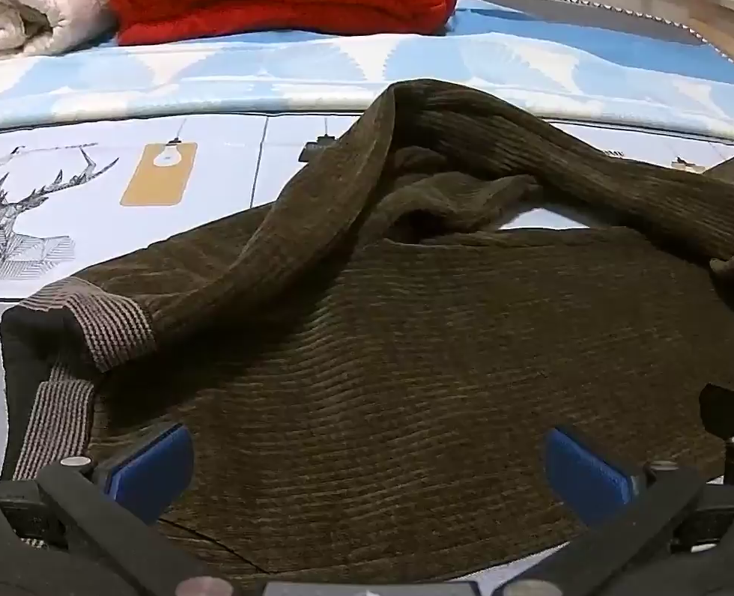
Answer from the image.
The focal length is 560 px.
- sensor-to-pants at (388, 379) distance: 34.3 cm
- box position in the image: not found
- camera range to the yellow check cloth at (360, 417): yellow check cloth not found
- grey knit cuff pixel: (107, 323)
